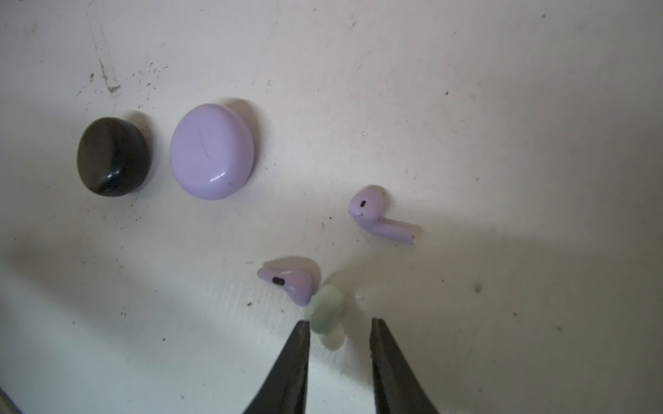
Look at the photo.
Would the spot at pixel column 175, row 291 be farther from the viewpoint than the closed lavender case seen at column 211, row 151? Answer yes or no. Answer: Yes.
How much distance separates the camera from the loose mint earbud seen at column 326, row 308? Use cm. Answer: Looks like 10.8 cm.
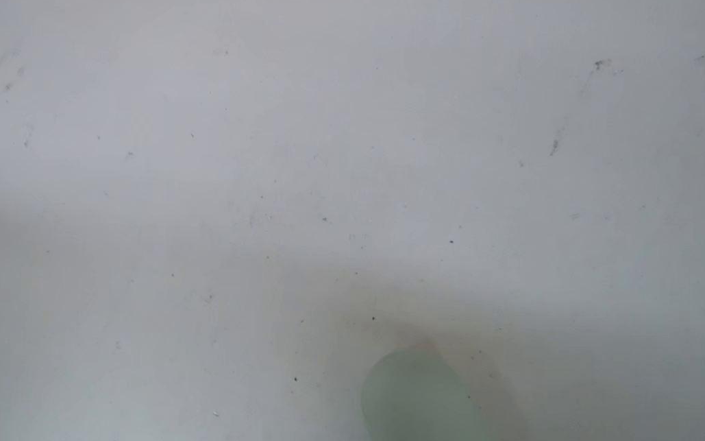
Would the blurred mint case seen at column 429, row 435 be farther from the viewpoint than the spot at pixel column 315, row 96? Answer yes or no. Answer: No.
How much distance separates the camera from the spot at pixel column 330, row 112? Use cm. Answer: Looks like 27.3 cm.
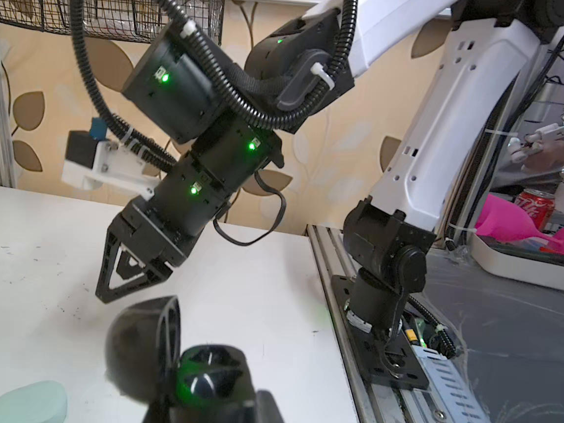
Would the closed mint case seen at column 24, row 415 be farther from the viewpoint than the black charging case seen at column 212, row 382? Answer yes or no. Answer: Yes.
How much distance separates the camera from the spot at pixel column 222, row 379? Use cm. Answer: Looks like 7.7 cm.
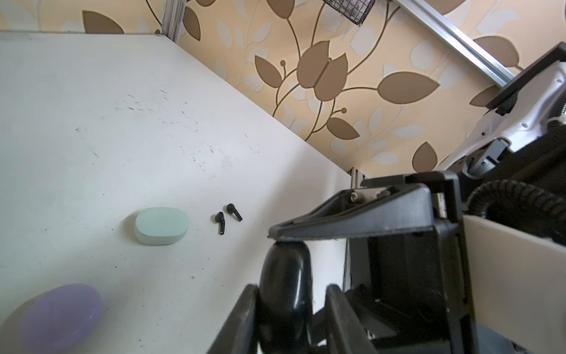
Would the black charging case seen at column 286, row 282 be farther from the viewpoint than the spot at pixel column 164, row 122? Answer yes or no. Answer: No.
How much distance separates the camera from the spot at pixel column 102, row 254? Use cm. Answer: Looks like 25.1 cm.
